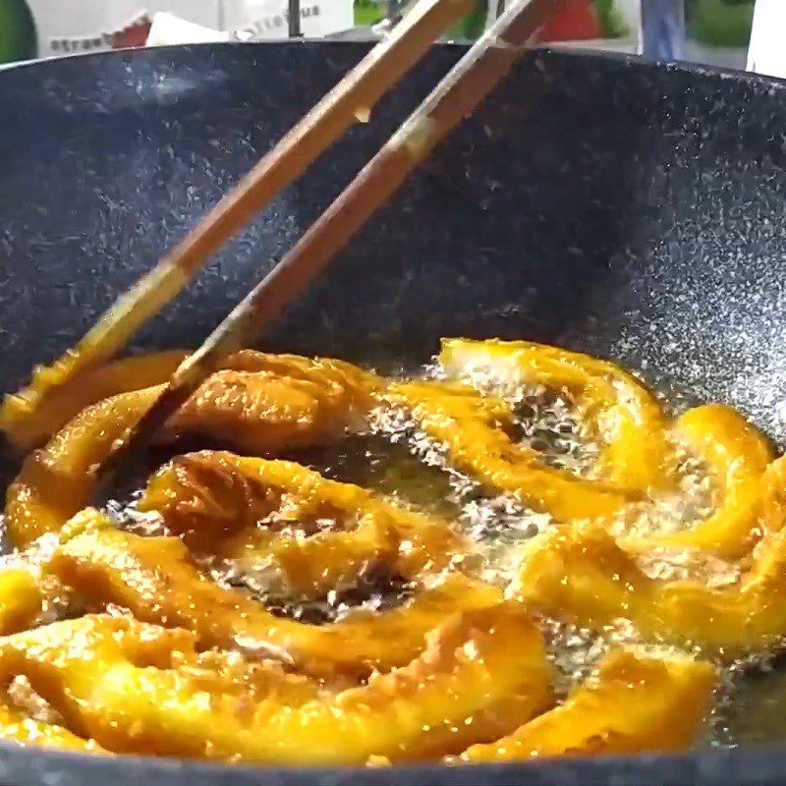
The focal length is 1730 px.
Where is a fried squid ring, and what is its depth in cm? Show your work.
Pixel: (239, 615)
Opposite edges: (50, 564), (494, 603)
Size in pixels = sqrt((494 - 50)^2 + (603 - 564)^2) = 446 px
True size ≈ 10.0 cm
Distance from the camera = focal length * true size / size in pixels = 1730 * 10.0 / 446 = 38.8 cm
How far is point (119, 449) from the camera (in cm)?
44.9
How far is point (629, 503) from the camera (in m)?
0.435
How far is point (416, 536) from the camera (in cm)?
41.8
